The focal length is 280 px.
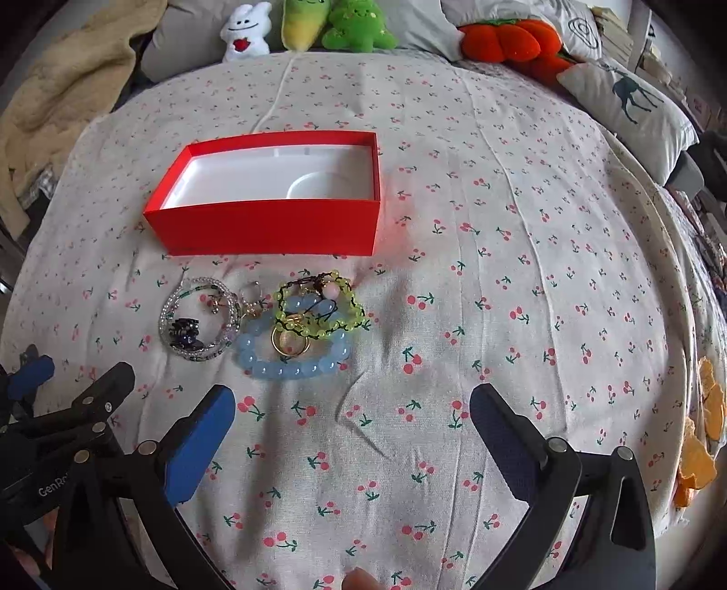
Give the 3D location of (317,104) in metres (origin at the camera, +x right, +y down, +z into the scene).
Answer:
(-0.053, -0.286, 0.316)

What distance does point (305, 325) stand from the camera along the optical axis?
0.182 metres

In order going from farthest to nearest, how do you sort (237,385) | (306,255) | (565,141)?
(565,141) > (306,255) > (237,385)

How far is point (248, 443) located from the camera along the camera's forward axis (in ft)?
0.476

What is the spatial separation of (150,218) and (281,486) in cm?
20.9

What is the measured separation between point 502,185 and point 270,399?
29.9 cm

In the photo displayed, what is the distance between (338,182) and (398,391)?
15.8cm

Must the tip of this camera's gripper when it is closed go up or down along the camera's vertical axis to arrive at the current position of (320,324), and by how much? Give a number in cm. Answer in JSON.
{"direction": "up", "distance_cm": 2.5}

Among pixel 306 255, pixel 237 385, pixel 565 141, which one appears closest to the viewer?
pixel 237 385

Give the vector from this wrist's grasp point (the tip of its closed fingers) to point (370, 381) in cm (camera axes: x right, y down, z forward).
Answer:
(0.8, 0.9, 3.8)

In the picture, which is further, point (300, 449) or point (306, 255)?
point (306, 255)

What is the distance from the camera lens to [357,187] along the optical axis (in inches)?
7.74

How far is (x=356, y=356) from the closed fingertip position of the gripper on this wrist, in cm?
4.7

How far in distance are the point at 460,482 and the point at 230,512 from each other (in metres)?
0.137

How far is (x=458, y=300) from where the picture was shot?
0.191 metres

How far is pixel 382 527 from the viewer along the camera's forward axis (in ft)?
0.398

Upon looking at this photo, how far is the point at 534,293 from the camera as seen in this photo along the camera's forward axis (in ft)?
0.643

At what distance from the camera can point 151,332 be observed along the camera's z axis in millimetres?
176

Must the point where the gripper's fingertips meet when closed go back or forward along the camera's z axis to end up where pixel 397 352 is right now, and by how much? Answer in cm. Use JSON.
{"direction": "forward", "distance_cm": 4.7}

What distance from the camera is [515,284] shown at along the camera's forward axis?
0.653ft

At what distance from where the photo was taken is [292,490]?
0.128m

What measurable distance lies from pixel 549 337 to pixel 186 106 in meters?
0.591

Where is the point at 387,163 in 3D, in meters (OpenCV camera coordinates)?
(0.033, -0.149, 0.262)

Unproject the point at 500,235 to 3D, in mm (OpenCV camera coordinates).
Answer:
(130, -64, 222)

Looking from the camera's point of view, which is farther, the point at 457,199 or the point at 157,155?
the point at 157,155

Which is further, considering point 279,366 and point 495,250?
point 495,250

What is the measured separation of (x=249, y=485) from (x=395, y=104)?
17.62 inches
